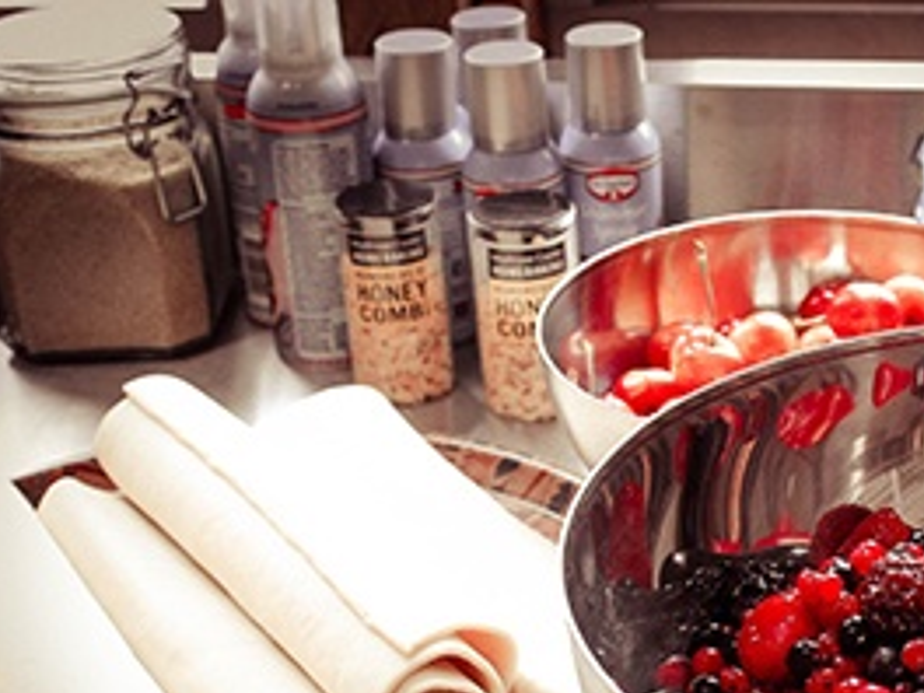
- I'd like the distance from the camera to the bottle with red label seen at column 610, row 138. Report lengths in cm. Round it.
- Approximately 156cm
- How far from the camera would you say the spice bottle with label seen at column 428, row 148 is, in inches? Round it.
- Approximately 62in
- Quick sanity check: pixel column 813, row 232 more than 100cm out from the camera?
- Yes
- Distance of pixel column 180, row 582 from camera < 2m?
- Yes
